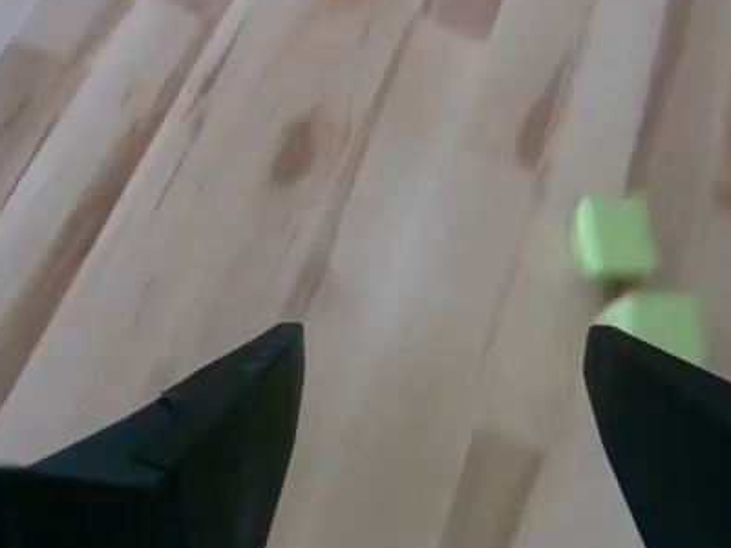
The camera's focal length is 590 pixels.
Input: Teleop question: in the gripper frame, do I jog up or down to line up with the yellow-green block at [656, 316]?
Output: down
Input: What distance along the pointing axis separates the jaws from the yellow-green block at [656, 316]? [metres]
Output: 0.118
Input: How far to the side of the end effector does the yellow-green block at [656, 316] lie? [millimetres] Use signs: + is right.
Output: 92
